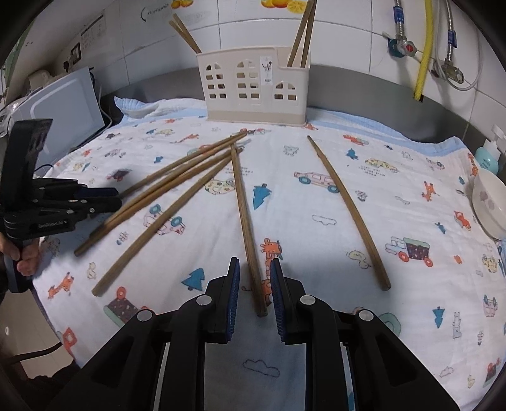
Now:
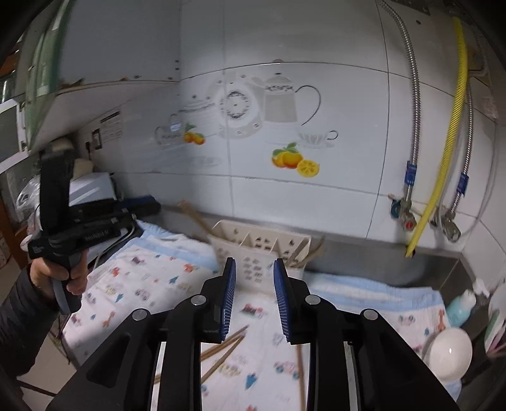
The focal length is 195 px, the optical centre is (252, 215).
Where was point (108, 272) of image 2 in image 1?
[79, 156]
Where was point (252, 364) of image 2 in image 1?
[260, 175]
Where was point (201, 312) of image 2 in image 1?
on the gripper
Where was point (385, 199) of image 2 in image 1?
[380, 37]
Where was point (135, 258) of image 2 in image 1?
[110, 134]
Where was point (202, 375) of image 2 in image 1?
[178, 201]
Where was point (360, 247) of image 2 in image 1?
[365, 79]
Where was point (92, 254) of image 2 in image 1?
[65, 149]
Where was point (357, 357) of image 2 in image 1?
on the gripper
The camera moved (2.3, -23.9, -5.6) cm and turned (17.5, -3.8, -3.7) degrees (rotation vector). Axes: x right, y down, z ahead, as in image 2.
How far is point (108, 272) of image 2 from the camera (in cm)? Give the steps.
In image 1: (79, 156)
Lens distortion: too large to triangulate
Depth by eye ~ 45.1 cm
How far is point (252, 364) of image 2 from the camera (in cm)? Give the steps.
In image 1: (260, 175)
Lens distortion: too large to triangulate
Depth by eye ~ 26.8 cm
